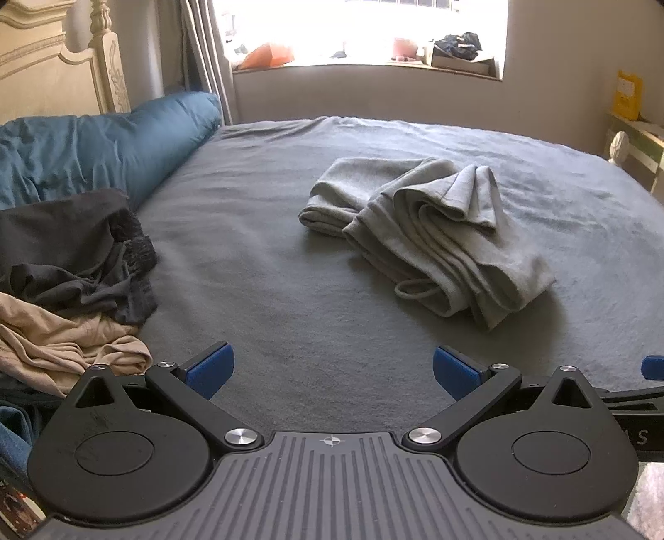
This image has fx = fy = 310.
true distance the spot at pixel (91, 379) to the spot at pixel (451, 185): 40.5 cm
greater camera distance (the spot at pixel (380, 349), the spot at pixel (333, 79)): The spot at pixel (333, 79)
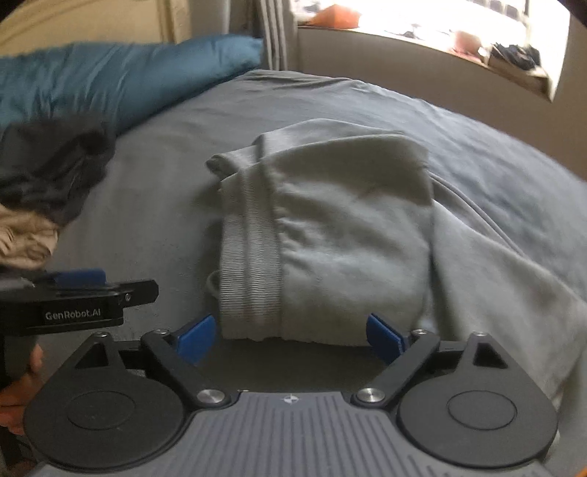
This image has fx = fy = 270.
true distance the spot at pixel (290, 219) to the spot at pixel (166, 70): 59.7 cm
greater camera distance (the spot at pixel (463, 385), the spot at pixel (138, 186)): The spot at pixel (138, 186)
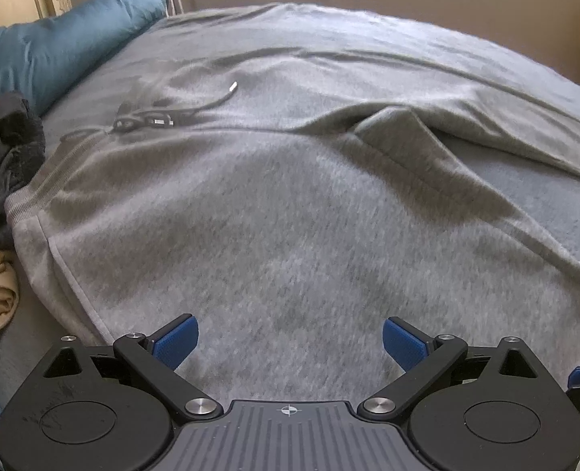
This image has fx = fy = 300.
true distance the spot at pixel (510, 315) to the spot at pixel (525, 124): 30.4 cm
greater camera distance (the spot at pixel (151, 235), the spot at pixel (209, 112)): The spot at pixel (209, 112)
